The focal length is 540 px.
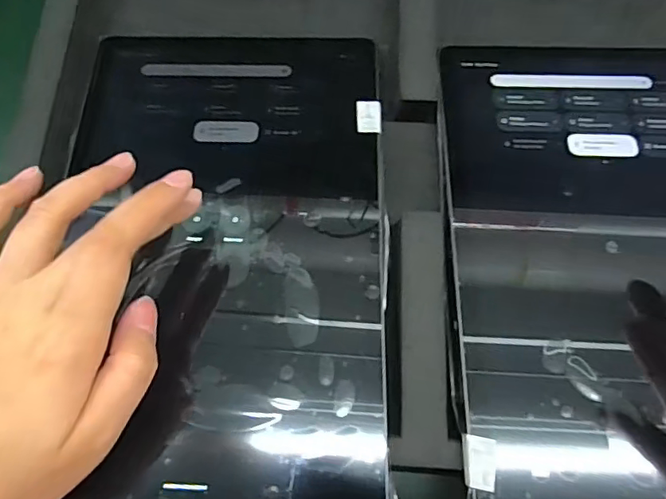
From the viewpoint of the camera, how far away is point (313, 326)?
0.251 m

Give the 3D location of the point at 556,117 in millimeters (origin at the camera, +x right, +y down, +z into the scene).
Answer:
(121, -72, 302)

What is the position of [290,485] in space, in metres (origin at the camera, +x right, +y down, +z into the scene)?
(-0.018, 0.097, 0.225)

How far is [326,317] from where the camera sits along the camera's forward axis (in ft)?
0.830

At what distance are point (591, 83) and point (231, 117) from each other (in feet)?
0.664

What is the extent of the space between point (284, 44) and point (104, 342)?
0.211m

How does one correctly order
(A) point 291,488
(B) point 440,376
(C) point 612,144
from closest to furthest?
(A) point 291,488 < (B) point 440,376 < (C) point 612,144

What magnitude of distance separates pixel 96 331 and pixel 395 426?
0.134 meters

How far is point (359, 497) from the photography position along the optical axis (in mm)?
224

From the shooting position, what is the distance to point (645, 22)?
332 millimetres

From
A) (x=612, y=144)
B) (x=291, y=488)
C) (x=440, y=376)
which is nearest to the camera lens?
(x=291, y=488)

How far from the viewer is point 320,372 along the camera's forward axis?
24.4cm

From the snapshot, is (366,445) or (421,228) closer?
(366,445)

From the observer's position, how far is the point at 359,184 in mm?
281

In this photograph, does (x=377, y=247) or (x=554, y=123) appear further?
(x=554, y=123)

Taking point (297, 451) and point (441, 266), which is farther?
point (441, 266)

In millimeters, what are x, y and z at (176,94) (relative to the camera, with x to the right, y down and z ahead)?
(-90, -89, 303)

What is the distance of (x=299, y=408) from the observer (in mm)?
237

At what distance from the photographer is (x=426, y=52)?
29.7 cm

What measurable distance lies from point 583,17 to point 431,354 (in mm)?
232

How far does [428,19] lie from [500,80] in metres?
0.053

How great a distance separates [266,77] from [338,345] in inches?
6.35

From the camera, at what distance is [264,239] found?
0.267 m
